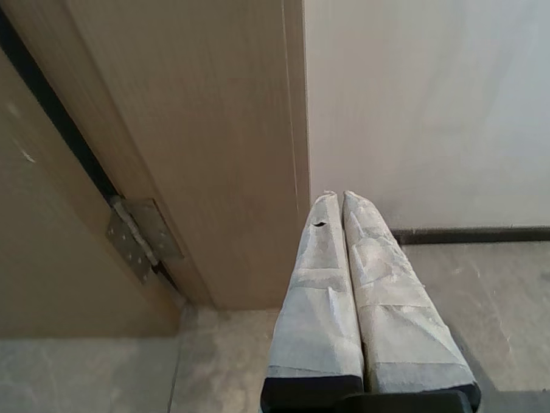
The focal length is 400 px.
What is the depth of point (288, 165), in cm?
46.3
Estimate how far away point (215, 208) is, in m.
0.53
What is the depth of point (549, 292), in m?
0.81
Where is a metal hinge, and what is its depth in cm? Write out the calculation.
Location: (138, 233)
Opposite edges: (116, 249), (162, 218)
Size in pixels = sqrt((162 - 116)^2 + (249 - 218)^2) = 55 px
Physical size: about 7.3 cm
Depth = focal length * physical size / size in pixels = 400 * 7.3 / 55 = 53.1 cm
